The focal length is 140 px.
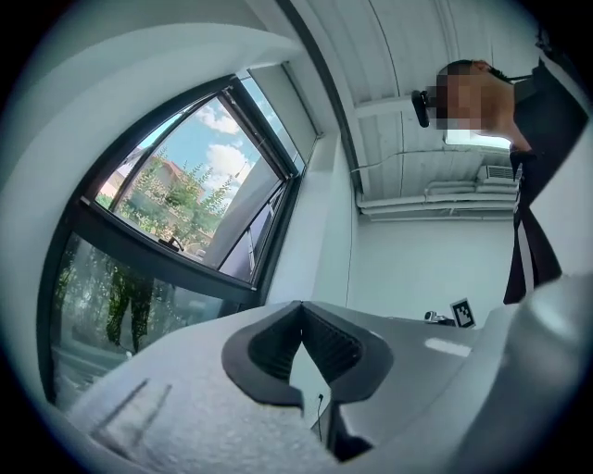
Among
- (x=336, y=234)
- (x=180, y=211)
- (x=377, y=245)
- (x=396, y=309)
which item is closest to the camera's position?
(x=180, y=211)

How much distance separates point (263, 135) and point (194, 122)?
0.353m

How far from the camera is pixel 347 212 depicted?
1.189 metres

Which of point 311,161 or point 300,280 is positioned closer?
point 300,280

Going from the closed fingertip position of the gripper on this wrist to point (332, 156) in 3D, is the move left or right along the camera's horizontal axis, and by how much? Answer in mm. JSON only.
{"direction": "right", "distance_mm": 256}

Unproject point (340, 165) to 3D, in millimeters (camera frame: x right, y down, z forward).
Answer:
(375, -585, 1069)

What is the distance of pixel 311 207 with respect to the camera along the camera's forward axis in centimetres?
76.5

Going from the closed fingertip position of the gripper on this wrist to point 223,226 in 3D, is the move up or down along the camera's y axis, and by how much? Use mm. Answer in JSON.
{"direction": "up", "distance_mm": 102}

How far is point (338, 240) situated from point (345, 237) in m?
0.211

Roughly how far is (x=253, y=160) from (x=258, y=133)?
0.172 m

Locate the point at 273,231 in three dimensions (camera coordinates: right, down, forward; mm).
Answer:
(-116, -17, 735)

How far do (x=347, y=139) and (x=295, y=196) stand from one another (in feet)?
3.567

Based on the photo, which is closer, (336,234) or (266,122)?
(266,122)

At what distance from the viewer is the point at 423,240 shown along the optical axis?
5.029 feet

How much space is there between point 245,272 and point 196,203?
1.394ft

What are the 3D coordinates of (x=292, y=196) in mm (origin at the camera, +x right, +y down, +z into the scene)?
(-20, -238, 846)

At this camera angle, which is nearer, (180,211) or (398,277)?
(180,211)

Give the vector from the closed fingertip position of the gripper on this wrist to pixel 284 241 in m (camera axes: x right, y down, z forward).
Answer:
(-0.065, -0.021, 0.635)

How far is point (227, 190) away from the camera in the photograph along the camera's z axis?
685 millimetres

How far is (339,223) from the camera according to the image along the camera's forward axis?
91.3cm

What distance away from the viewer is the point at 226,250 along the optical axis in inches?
29.85

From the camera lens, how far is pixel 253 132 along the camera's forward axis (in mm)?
627

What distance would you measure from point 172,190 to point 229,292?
1.670 feet

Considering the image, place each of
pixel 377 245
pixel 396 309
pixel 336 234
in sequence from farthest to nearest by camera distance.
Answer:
pixel 377 245 > pixel 396 309 > pixel 336 234

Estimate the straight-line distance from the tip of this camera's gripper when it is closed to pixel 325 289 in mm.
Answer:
608

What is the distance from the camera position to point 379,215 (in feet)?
6.370

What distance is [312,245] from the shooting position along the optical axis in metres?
0.639
